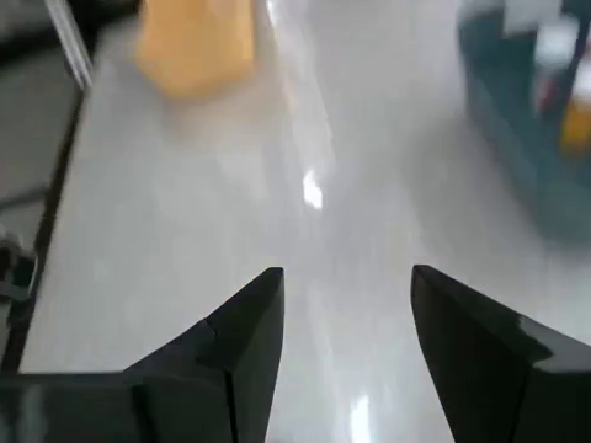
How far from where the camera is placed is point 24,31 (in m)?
0.660

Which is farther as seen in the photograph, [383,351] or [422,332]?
[383,351]

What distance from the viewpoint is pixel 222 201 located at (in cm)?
37.9

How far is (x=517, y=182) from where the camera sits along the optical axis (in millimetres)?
275

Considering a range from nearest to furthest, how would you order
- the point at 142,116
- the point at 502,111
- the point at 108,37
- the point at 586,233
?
the point at 586,233
the point at 502,111
the point at 142,116
the point at 108,37

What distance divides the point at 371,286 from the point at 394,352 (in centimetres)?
5.0

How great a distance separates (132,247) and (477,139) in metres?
0.324

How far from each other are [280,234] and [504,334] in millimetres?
279

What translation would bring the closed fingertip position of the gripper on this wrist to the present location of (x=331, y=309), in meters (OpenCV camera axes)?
(0.010, 0.046, 0.185)

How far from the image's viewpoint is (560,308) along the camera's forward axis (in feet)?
0.807

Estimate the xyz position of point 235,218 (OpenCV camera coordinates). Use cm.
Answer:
(-5.3, -0.3, 36.3)

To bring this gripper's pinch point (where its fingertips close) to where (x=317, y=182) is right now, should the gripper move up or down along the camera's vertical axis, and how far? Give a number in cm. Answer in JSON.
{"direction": "up", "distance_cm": 5.3}

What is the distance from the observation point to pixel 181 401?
4.3 centimetres

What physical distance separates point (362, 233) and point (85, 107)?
0.422 metres

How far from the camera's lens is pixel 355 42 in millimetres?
445

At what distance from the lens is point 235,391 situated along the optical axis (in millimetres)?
62

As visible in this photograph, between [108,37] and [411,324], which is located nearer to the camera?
[411,324]

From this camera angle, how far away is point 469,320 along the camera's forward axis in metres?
0.073

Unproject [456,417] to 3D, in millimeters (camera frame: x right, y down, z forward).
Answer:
(33, 40, 80)

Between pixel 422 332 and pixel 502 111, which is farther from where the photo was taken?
pixel 502 111

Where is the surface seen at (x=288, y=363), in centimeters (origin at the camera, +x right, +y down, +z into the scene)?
(-0.4, 10.0, 28.2)

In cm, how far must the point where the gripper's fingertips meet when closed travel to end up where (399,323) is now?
18.2

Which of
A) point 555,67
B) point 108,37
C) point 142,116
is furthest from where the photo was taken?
point 108,37

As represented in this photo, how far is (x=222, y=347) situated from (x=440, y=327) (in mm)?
48

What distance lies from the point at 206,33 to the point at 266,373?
0.395 m

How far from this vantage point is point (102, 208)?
1.385 feet

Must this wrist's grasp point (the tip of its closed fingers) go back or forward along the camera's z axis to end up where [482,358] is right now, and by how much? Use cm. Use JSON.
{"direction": "back", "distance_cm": 3.9}
